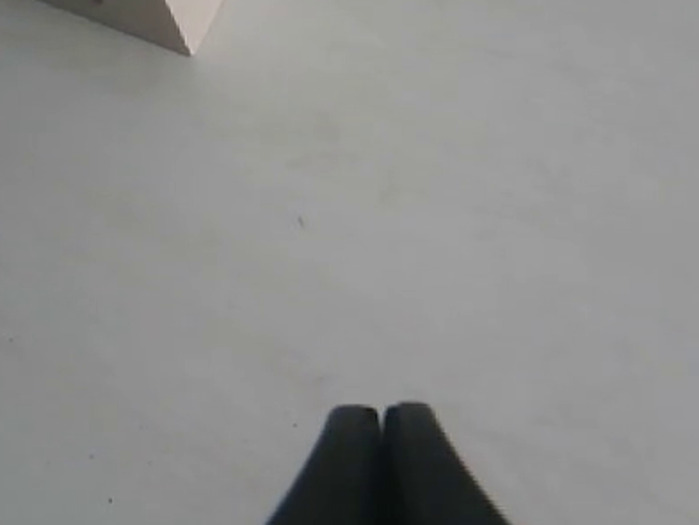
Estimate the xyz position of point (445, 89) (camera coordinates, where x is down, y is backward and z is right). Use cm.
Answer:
(-6.0, -30.3, 3.3)

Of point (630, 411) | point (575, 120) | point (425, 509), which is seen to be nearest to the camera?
point (425, 509)

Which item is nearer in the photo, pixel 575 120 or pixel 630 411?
pixel 630 411

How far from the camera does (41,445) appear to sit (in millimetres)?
283

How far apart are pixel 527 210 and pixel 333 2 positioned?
0.102 metres

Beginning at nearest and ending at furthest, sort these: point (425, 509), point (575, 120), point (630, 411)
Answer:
point (425, 509)
point (630, 411)
point (575, 120)

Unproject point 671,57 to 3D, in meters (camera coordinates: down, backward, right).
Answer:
(-0.071, -0.301, 0.112)

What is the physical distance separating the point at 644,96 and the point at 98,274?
19.5 cm

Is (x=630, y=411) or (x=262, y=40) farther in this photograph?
(x=262, y=40)

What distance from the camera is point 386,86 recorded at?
0.997 feet

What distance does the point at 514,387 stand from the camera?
0.280 meters

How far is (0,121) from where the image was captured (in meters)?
0.308

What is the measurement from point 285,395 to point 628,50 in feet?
0.548

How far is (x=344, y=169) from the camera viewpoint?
0.298 metres

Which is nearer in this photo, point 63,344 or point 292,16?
point 63,344

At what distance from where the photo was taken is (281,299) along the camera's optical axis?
290 mm

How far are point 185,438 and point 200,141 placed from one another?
0.327 ft

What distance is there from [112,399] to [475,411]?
11.6cm

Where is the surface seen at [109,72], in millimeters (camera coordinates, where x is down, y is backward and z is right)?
(-67, -310, -85)

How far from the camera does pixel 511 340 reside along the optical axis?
0.283m

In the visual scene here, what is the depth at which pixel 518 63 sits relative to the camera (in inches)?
11.95

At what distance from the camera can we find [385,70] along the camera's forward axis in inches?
12.02

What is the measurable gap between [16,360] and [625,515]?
7.79 inches
